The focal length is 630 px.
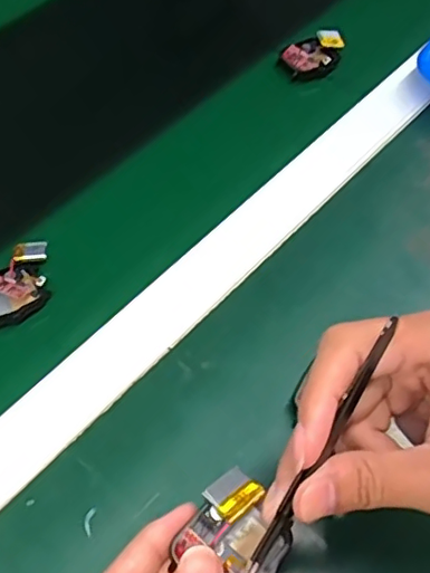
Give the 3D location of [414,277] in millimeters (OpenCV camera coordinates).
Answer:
(125, -6, 403)

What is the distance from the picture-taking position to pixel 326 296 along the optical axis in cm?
39.7

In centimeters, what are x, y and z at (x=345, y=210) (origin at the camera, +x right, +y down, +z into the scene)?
(8.8, -5.2, 43.1)

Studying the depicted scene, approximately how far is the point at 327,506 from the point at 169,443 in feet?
0.404

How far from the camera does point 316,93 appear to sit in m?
0.504

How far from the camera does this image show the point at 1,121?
53.05 inches

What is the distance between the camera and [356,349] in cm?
24.2

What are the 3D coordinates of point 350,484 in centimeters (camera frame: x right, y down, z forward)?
(5.0, 7.5, 24.0)

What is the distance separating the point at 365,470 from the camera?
24.1 centimetres

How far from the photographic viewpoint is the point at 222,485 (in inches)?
10.13

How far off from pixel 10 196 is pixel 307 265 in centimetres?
116.6

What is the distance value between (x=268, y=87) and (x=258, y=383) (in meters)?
0.274

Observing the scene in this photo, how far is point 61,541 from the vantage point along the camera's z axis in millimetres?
310

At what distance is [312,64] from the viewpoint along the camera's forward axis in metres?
0.511

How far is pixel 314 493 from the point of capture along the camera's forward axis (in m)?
0.236
